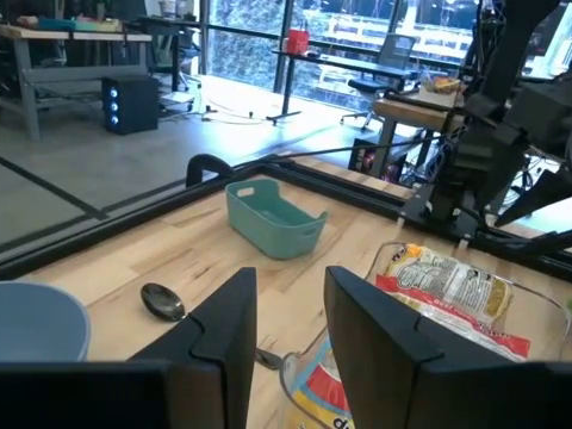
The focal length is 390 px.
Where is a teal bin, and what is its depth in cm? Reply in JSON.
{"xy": [275, 225], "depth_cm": 51.0}
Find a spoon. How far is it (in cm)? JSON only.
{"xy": [161, 302], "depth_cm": 41.1}
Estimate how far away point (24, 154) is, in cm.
300.5
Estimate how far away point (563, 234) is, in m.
0.58
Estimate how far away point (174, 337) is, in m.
0.07
